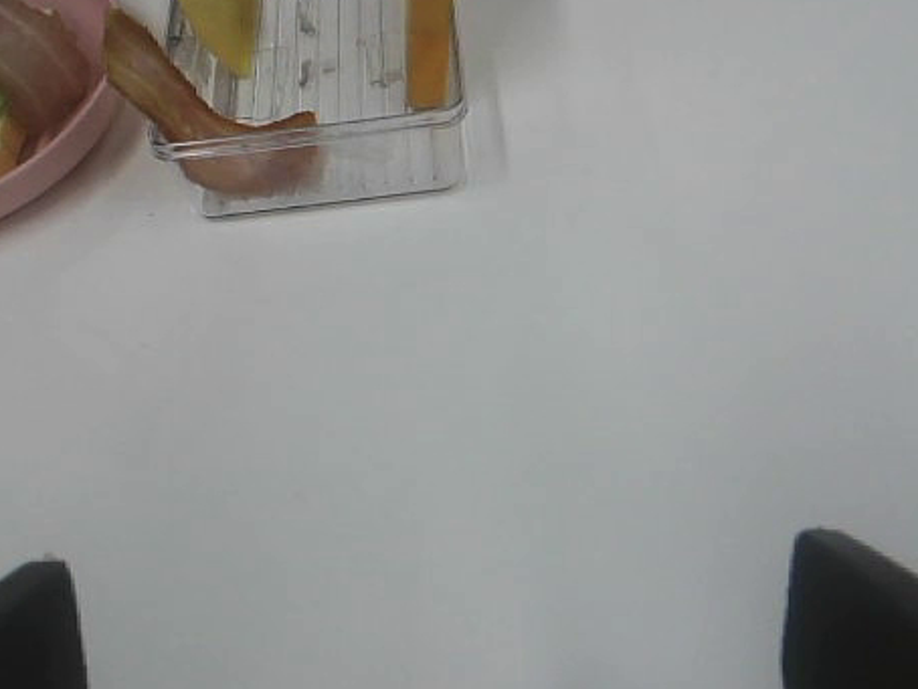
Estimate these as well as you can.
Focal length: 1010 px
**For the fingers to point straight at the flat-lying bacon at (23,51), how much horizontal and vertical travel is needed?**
Adjust 17.4cm left and 3.5cm up.

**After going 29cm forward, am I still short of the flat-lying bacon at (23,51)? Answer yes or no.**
Yes.

